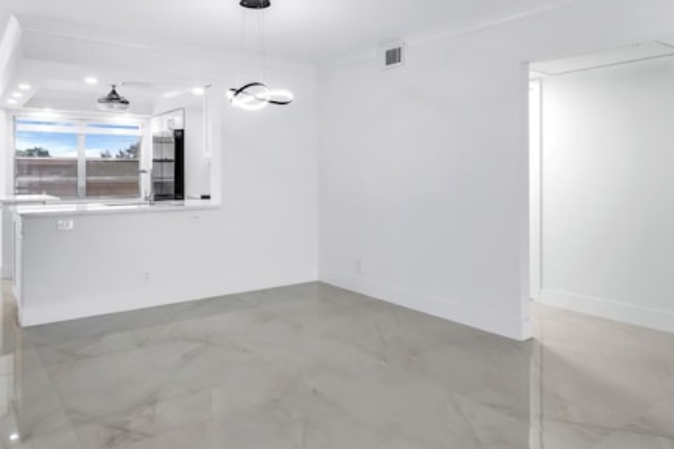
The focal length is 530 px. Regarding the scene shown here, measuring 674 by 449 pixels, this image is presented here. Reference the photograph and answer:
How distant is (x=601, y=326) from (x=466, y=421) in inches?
103

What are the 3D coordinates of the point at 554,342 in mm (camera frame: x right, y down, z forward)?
(1772, 956, 4519)

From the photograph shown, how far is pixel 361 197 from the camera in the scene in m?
6.01

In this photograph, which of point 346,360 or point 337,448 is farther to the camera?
point 346,360

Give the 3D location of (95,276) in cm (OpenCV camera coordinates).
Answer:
(-233, 50, 497)

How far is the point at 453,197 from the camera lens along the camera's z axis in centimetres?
499

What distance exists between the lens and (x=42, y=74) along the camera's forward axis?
197 inches

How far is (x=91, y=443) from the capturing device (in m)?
2.60

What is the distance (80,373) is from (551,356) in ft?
11.2

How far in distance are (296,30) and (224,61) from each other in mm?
1155

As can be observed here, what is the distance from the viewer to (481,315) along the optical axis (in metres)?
4.81

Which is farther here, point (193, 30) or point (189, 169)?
point (189, 169)

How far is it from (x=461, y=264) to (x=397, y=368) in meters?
1.52

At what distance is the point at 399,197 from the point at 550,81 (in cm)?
198

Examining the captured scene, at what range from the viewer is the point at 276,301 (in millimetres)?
5610

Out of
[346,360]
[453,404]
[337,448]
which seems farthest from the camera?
[346,360]

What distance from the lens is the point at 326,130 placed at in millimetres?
6438

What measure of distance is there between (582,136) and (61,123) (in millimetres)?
7851

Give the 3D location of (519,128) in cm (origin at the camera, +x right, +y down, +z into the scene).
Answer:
(149, -79, 445)

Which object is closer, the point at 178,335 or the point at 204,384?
the point at 204,384

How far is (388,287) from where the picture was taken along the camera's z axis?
18.8 feet

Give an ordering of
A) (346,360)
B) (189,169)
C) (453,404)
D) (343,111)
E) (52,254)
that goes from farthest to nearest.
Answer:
(189,169) → (343,111) → (52,254) → (346,360) → (453,404)

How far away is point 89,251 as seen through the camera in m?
4.92
